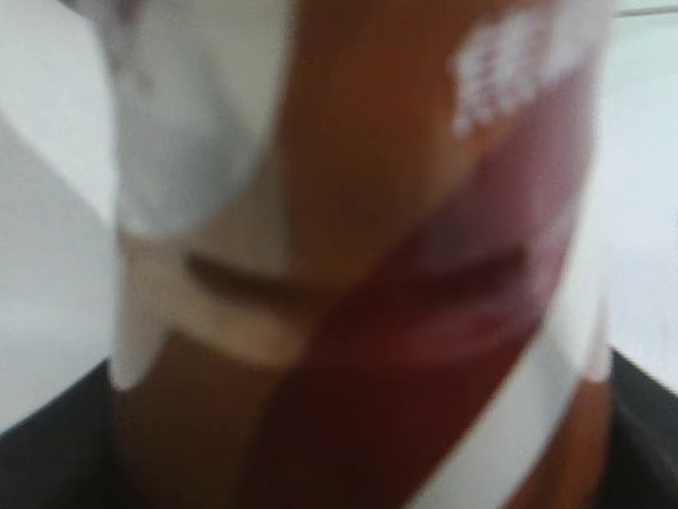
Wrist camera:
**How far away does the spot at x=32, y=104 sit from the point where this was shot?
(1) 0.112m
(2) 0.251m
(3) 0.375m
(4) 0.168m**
4

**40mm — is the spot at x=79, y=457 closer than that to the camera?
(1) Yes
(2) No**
2

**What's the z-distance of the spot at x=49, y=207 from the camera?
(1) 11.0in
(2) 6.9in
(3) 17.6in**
2

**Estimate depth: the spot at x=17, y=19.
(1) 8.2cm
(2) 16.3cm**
2

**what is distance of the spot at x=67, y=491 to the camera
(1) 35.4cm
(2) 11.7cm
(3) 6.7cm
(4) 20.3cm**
3

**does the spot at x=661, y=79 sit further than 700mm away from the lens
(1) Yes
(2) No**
2

